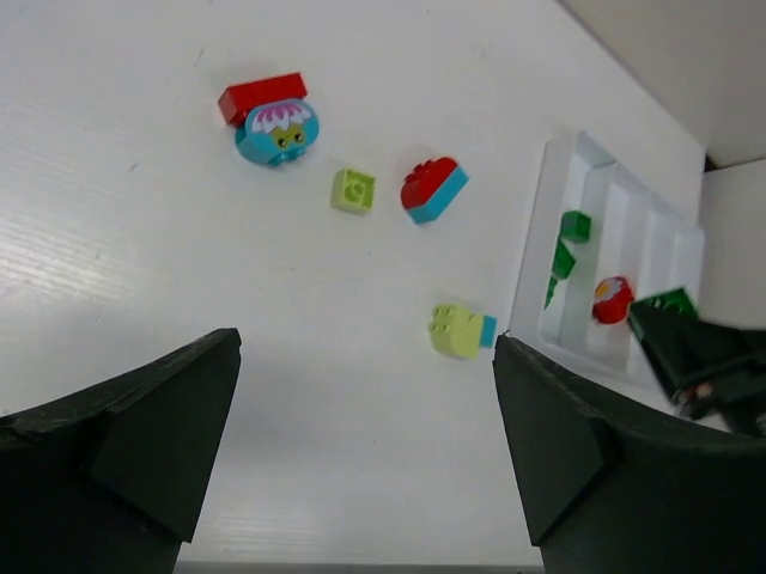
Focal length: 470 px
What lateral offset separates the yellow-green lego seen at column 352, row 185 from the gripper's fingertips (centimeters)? 2.3 cm to the left.
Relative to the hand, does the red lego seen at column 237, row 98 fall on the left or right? Left.
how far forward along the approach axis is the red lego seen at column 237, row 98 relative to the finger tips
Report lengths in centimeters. About 25.2 cm.
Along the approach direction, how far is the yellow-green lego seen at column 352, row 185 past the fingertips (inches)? About 9.9 in.
